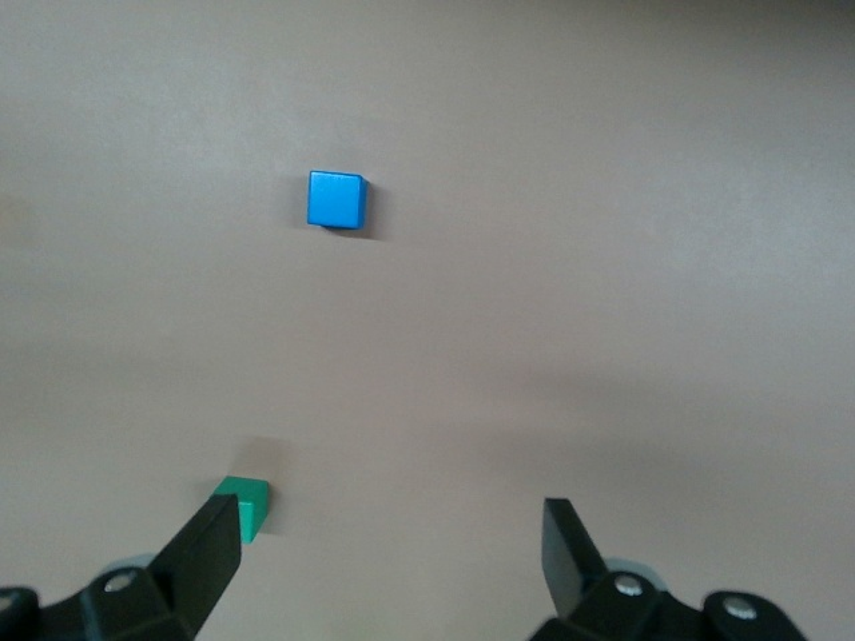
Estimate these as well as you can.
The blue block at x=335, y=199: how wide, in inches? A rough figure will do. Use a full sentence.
For the blue block at x=335, y=199, the width is 2 inches.
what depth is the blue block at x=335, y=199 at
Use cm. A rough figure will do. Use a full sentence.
The depth of the blue block at x=335, y=199 is 49 centimeters.
